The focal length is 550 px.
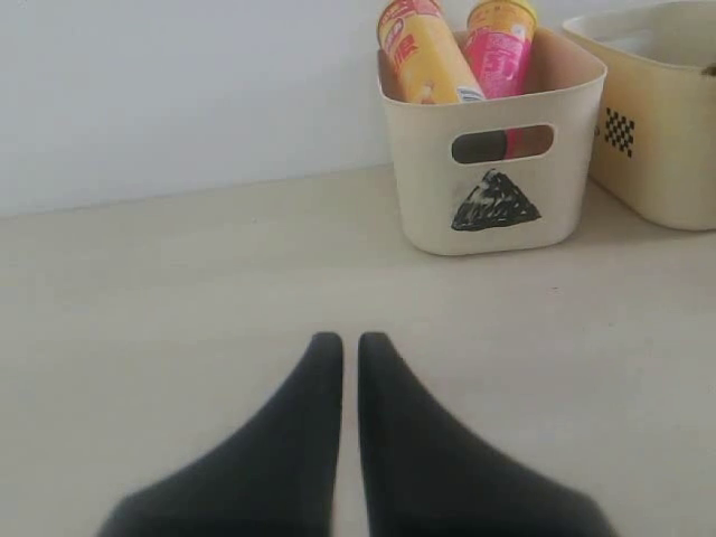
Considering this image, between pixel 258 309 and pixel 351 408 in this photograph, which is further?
pixel 258 309

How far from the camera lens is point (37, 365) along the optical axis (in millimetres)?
436

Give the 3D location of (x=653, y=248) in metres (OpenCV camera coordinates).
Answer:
(0.249, 0.004, 0.464)

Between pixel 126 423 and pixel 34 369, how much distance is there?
11.6 cm

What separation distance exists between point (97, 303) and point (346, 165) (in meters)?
0.32

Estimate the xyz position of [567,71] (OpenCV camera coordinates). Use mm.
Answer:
(190, -154, 495)

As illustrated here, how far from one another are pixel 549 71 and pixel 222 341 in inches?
15.46

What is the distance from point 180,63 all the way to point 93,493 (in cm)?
43.9

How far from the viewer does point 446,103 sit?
441 mm

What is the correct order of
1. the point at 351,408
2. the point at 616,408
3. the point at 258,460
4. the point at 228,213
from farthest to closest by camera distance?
the point at 228,213
the point at 616,408
the point at 351,408
the point at 258,460

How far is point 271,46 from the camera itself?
59.4cm

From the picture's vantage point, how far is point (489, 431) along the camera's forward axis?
1.071 ft

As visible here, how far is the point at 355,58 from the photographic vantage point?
1.989 ft

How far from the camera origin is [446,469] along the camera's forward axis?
6.5cm

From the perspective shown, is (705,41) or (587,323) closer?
(587,323)

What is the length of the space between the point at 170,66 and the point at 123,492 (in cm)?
44.1

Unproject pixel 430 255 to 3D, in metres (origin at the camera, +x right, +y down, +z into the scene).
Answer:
(0.068, 0.011, 0.499)

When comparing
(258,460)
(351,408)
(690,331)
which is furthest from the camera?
(690,331)

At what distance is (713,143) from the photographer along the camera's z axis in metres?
0.42

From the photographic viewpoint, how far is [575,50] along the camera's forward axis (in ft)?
1.60

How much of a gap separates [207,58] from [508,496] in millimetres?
611

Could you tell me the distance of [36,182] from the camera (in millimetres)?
672

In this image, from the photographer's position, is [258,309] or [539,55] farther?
[539,55]
